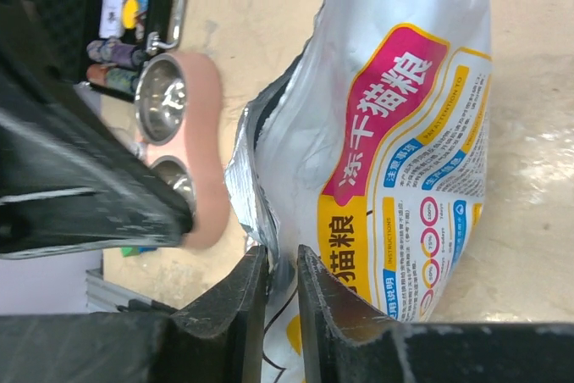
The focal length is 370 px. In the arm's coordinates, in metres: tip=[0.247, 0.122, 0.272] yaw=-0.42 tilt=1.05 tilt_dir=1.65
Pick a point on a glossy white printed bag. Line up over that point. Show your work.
Glossy white printed bag: pixel (356, 169)
Where the gripper would land: (280, 273)
Error right in the image ≈ 0.012 m
Error up in the image ≈ 0.046 m
Image right, in the arm's axes = (cos(yaw), sin(yaw)) = (cos(-0.42), sin(-0.42)) = (0.913, -0.408)
Image up, in the arm's axes = (-sin(yaw), cos(yaw)) = (0.408, 0.913)
Move = error right · image right + error up · image up = 0.012 · (0.913, -0.408) + 0.046 · (0.408, 0.913) = (0.030, 0.037) m
Target = tip + move = (0.247, 0.122) + (0.030, 0.037) = (0.277, 0.159) m
Distance to move = √(0.030² + 0.037²) = 0.048 m
Lined up already (within 0.02 m)? 0.048 ≥ 0.02, so no
